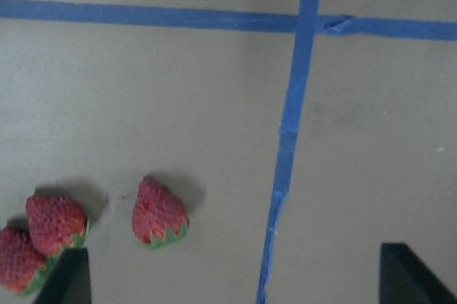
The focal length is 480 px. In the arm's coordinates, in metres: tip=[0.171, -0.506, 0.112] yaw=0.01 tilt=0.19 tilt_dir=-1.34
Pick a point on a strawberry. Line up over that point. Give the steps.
Strawberry: at (160, 221)
Going straight down, the gripper lands at: (209, 129)
Offset right in the image ≈ -0.028 m
Offset up in the image ≈ -0.042 m
Image right, in the arm's axes = (cos(yaw), sin(yaw)) = (cos(0.01), sin(0.01)) = (1.000, 0.010)
Image up, in the arm's axes = (-sin(yaw), cos(yaw)) = (-0.010, 1.000)
Move = offset right × image right + offset up × image up = -0.028 × (1.000, 0.010) + (-0.042) × (-0.010, 1.000) = (-0.028, -0.042) m
Goal = tip + move = (0.171, -0.506) + (-0.028, -0.042) = (0.143, -0.548) m
Length of the move = √((-0.028)² + (-0.042)²) = 0.050 m
Lined up already (within 0.02 m)? 0.050 ≥ 0.02, so no
